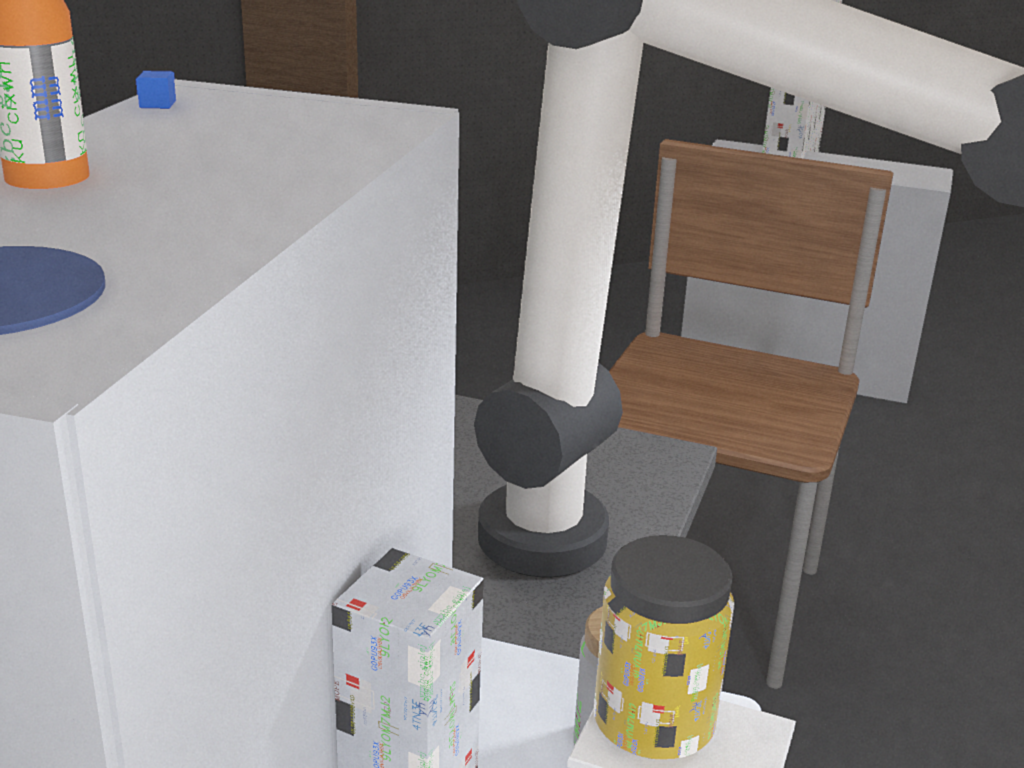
nearer item, the jar located at x=663, y=646 vs the spot at x=460, y=487: jar located at x=663, y=646
the block located at x=156, y=90 camera distance (centimeters): 85
the block located at x=156, y=90 ↔ the jar located at x=663, y=646 distance (centimeters): 52
d(the spot at x=577, y=539, the spot at x=557, y=466) (centimeters): 10
